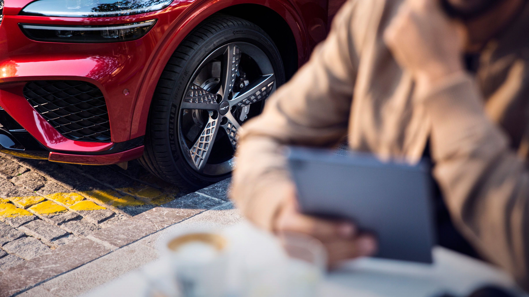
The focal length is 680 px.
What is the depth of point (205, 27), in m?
2.454
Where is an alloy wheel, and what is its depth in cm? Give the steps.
Position in the image: (222, 105)
Opposite edges: (194, 168), (250, 44)
Size in the image = √((250 − 194)² + (168 − 44)²) = 136 px
True size ≈ 52.8 cm
Distance = focal length × true size / size in the image = 680 × 52.8 / 136 = 264.0 cm
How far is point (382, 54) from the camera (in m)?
1.515
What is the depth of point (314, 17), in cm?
284.6
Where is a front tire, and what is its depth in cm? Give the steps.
Position in the image: (209, 100)
Opposite edges: (166, 179), (250, 22)
Size in the image = √((250 − 166)² + (179 − 22)²) = 178 px
True size ≈ 66.9 cm
Distance = focal length × true size / size in the image = 680 × 66.9 / 178 = 255.6 cm
